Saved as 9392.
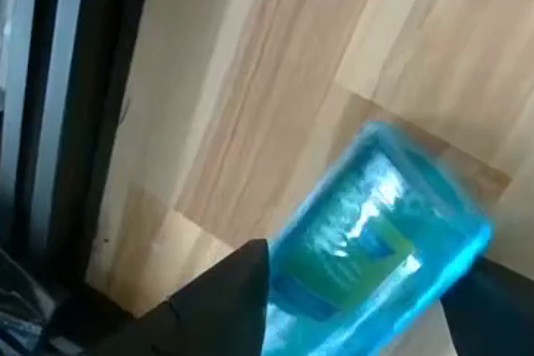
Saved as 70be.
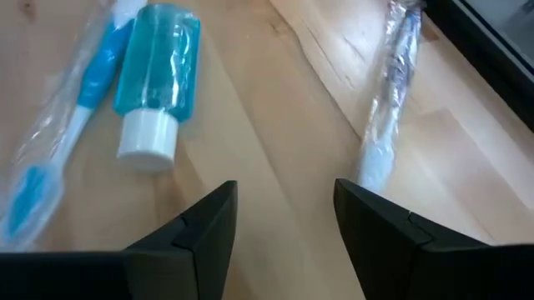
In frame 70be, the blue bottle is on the left.
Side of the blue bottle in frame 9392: right.
